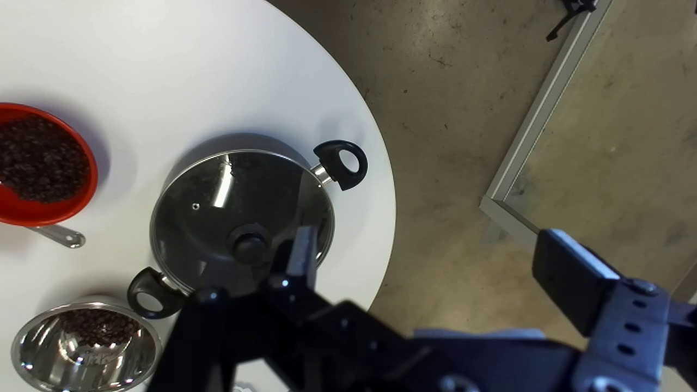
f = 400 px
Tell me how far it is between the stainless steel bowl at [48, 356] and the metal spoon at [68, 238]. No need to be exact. 0.18 meters.
